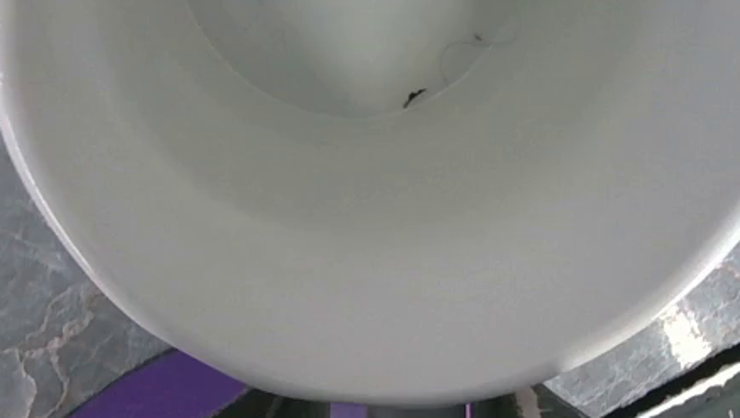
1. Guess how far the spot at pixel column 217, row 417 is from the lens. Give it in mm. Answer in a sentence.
The spot at pixel column 217, row 417 sits 100 mm from the camera.
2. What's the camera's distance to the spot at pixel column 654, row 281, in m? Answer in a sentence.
From the lens, the spot at pixel column 654, row 281 is about 0.084 m away.
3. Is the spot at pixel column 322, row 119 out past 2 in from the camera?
Yep
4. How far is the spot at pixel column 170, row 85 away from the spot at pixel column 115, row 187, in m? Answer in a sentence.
A string stretched from the spot at pixel column 170, row 85 to the spot at pixel column 115, row 187 would measure 0.029 m.
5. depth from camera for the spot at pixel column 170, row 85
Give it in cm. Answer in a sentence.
The camera sees the spot at pixel column 170, row 85 at a depth of 11.2 cm.
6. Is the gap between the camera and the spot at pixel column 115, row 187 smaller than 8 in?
Yep
